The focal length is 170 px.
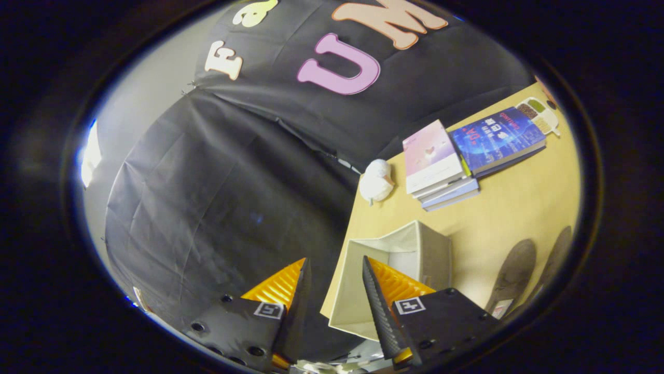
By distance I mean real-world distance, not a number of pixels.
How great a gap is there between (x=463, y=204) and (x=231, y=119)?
108.8 centimetres

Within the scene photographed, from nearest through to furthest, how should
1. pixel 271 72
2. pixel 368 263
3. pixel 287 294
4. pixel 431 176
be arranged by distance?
pixel 287 294
pixel 368 263
pixel 431 176
pixel 271 72

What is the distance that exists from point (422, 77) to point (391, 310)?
2.455 feet

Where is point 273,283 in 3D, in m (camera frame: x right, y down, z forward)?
(-0.041, 0.068, 0.092)

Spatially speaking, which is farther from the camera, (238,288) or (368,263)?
(238,288)

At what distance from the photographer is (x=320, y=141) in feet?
2.946

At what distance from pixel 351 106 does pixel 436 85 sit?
15.64 inches

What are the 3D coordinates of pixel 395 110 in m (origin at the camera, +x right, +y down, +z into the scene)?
(0.262, -0.418, 0.628)

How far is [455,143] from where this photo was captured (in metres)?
0.355

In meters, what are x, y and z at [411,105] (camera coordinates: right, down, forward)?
(0.320, -0.429, 0.580)

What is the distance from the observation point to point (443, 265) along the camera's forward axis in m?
0.247

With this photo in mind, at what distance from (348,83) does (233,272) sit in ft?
3.331

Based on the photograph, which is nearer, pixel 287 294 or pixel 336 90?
pixel 287 294

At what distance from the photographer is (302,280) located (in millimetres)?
100

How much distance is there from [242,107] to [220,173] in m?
0.486

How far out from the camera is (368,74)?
0.499 m

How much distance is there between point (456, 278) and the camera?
0.827 ft

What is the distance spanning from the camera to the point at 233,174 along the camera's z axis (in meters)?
0.665

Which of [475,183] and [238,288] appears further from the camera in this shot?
[238,288]

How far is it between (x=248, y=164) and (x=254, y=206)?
22.9 centimetres

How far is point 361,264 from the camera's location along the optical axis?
365mm

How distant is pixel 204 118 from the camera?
63.6cm

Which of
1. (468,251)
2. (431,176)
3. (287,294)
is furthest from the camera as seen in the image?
(431,176)
